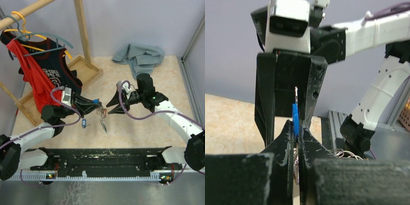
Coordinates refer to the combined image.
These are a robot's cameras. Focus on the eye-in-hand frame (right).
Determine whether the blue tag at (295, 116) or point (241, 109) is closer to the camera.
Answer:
The blue tag at (295, 116).
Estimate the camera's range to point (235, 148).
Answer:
509 mm.
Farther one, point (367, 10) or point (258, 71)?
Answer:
Point (367, 10).
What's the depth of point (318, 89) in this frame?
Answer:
216 mm.
